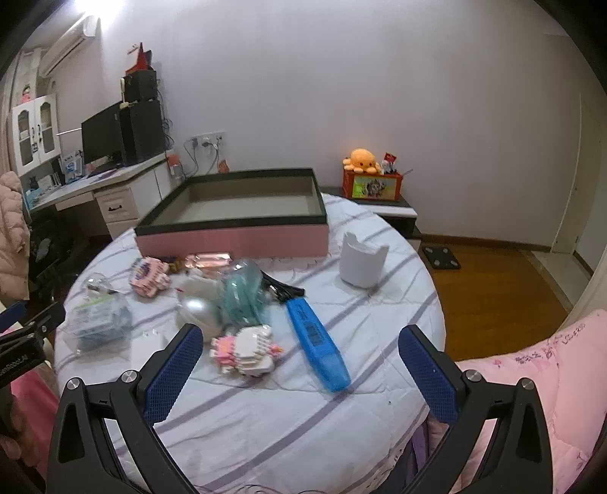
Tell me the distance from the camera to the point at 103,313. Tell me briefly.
Looks like 18.2 cm.
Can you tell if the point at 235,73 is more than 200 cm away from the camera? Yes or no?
no
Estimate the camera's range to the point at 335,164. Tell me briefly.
It's about 136.1 cm away.
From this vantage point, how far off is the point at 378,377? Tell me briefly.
Roughly 17.0 cm.
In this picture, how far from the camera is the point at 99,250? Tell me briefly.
Roughly 162.8 cm.
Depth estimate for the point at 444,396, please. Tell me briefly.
Approximately 6.0 cm.
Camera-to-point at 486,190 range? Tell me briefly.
Approximately 134.1 cm.
